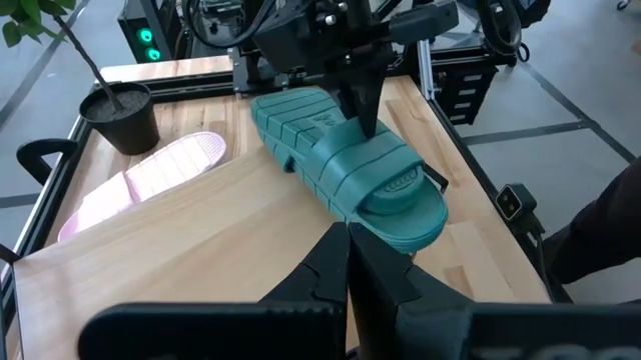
If the true camera distance of the green slide at column 362, row 174 were mistakenly recorded as the distance of the pink slide at column 192, row 154, would the recorded value for the pink slide at column 192, row 154 be too high or too low?

too low

If this scene were split into depth-ordered layers for compositing, would the layer for the green slide at column 362, row 174 sit above the layer for the pink slide at column 192, row 154?

yes

If the pink slide at column 192, row 154 and the green slide at column 362, row 174 exchange spots in this image, where does the pink slide at column 192, row 154 sit relative to the green slide at column 362, row 174, left or right?

right

In a horizontally mirrored copy of this shot, the green slide at column 362, row 174 sits on which side of the pink slide at column 192, row 154, right or left?

left

A vertical line starts at the photo's centre and slides sideways. To reach a side edge without ever crossing the dark pot at column 127, row 128, which way should it slide, left or right?

right

